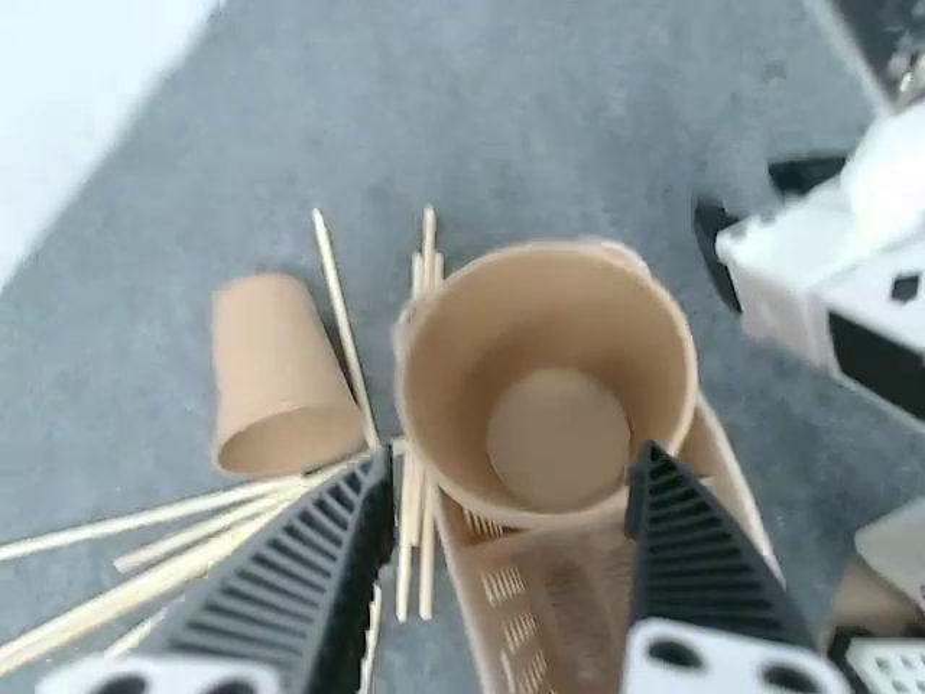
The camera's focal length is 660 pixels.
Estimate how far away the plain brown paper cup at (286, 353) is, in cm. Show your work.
Physical span ≈ 10.0 cm
Edges: (286, 275), (288, 473)
Span in pixels = sqrt((288 - 286)^2 + (473 - 275)^2) = 198 px
Distance from the camera = focal length * physical span / span in pixels = 660 * 10.0 / 198 = 33.3 cm
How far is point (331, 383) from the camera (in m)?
0.321
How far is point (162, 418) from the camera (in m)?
0.330
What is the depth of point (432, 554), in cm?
30.8
